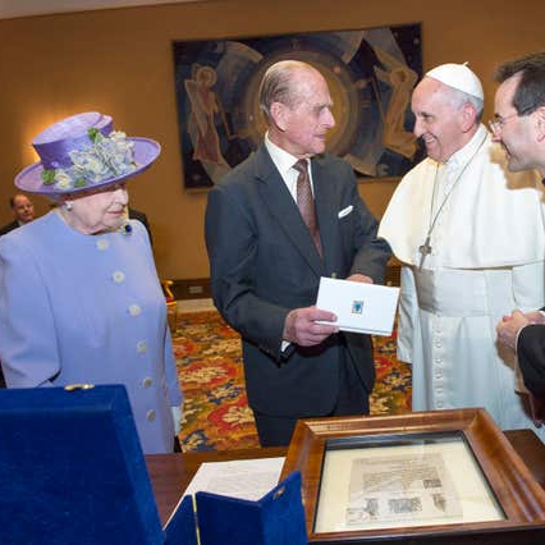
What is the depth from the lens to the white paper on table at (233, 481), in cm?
144.7
